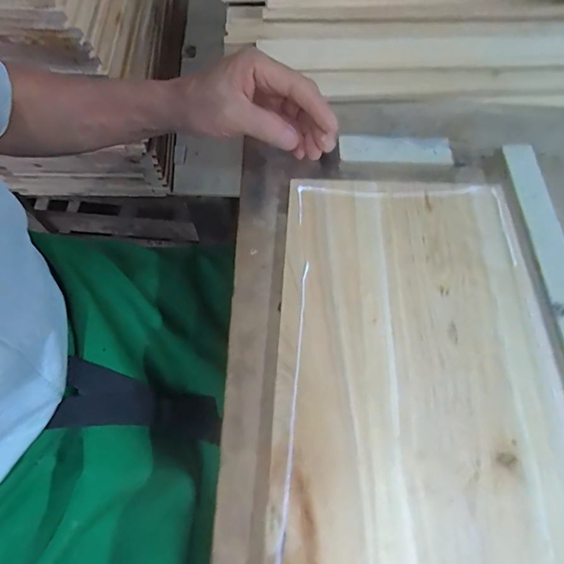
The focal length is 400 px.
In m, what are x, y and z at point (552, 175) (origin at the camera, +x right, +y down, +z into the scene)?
(0.270, -0.106, 0.401)

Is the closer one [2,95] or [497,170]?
[2,95]

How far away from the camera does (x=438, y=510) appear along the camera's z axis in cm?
26.1

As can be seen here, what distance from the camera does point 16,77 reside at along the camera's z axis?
34.0 cm

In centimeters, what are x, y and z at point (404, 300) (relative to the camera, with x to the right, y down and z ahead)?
(10.0, 1.5, 32.7)

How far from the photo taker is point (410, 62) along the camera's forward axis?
1.397ft

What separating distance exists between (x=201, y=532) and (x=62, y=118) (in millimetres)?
383

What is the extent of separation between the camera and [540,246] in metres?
0.338

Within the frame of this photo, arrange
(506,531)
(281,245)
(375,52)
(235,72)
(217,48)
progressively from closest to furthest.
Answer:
(506,531)
(235,72)
(281,245)
(375,52)
(217,48)

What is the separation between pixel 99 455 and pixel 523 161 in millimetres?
443

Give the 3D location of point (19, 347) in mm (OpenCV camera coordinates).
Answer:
(-164, 41, 251)

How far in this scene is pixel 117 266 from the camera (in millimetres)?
402

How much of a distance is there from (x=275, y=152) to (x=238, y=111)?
0.283 ft

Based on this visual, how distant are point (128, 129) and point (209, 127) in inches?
3.43

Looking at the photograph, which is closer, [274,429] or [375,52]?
[274,429]

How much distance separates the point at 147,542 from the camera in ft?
1.092

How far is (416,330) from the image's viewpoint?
0.315m

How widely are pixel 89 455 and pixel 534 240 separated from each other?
0.404 meters

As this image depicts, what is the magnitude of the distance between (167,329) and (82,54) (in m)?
0.291

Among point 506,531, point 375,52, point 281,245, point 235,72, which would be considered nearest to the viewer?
point 506,531

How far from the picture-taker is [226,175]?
0.683 m

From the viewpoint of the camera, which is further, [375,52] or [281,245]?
[375,52]

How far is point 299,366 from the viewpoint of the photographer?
300 mm
